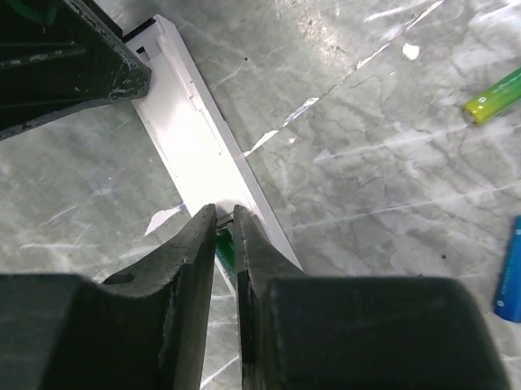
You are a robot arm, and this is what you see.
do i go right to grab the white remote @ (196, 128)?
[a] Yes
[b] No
[b] No
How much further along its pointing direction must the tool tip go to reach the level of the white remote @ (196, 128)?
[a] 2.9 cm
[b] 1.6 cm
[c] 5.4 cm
[a] 2.9 cm
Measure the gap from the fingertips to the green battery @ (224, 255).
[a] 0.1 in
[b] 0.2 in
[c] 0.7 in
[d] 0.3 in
[c] 0.7 in
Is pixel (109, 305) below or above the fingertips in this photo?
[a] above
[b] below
[b] below
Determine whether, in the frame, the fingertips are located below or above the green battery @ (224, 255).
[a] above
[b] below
[a] above
